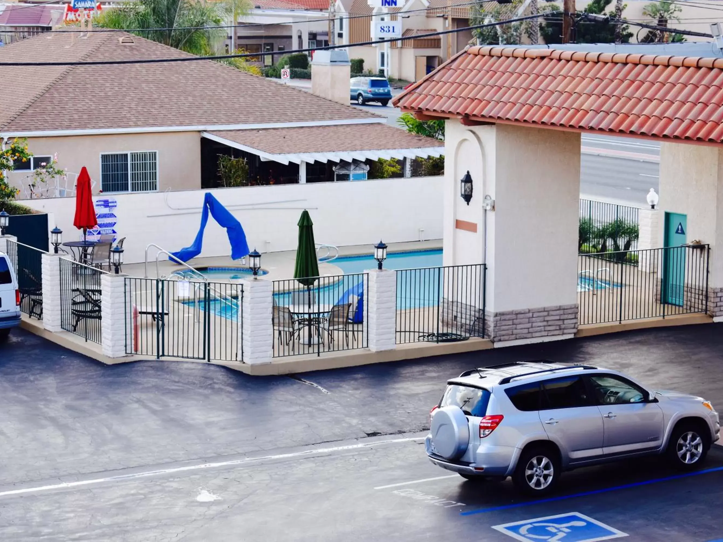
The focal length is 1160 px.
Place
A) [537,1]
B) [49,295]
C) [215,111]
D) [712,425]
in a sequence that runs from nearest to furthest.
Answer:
[712,425] → [49,295] → [215,111] → [537,1]

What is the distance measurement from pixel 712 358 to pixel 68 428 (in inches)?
450

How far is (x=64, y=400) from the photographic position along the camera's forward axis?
1853 cm

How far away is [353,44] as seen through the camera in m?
27.5

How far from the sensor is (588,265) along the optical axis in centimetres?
2833

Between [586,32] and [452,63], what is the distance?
53009mm

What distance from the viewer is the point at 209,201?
2911cm

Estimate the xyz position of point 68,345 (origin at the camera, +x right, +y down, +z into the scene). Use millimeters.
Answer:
(-5488, 1406, 21766)

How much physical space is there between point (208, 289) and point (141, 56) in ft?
65.9

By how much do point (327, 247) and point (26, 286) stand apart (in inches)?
408

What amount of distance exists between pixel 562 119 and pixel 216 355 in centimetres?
731

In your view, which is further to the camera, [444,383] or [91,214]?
[91,214]

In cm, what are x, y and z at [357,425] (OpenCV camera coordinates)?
(-6, 233, 1747)

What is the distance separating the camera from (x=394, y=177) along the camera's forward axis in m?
37.3

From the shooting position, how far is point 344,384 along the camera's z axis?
772 inches

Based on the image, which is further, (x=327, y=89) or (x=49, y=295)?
(x=327, y=89)

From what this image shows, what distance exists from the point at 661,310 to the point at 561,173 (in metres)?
4.45

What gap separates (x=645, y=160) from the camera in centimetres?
5081

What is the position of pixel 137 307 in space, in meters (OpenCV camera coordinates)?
(-4.44, 0.72, 23.02)

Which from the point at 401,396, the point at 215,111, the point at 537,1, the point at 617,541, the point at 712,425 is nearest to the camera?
the point at 617,541

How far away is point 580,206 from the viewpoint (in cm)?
3262

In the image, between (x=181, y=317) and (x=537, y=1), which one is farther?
(x=537, y=1)

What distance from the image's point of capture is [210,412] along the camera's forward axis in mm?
17985
